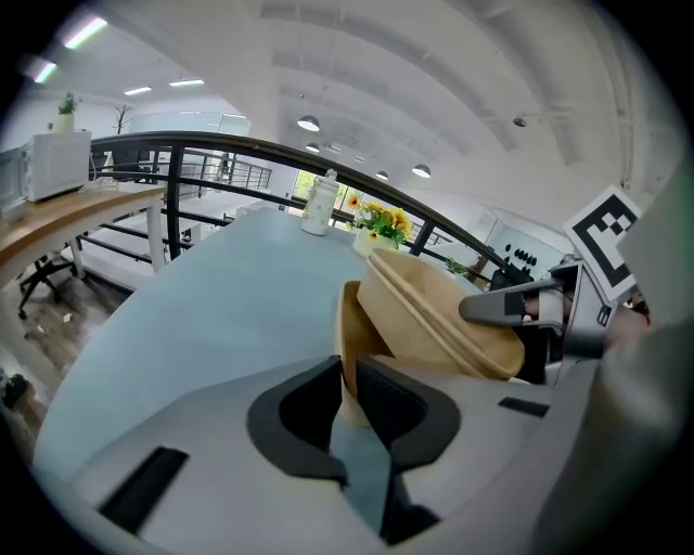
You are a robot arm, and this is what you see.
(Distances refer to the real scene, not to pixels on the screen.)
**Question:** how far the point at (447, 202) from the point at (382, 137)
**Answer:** 2.81 m

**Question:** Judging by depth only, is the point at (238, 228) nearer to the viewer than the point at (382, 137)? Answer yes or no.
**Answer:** Yes

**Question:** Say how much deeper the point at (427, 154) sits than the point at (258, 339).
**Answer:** 3.80 m

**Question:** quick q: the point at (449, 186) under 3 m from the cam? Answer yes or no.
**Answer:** No

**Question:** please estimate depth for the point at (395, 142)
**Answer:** 4.05 m

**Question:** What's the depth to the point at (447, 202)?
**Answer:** 4.37 m

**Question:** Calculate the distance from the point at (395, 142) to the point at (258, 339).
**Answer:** 5.91 m

